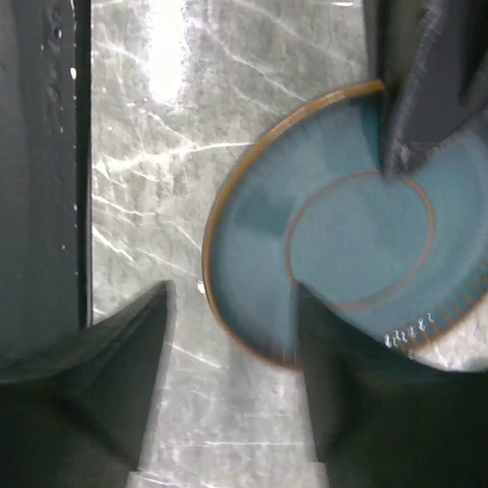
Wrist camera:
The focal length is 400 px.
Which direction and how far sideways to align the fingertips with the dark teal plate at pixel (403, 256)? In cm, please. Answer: That's 10.0 cm to the right.
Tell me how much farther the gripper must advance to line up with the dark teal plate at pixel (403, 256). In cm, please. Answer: About 6.6 cm along the axis.
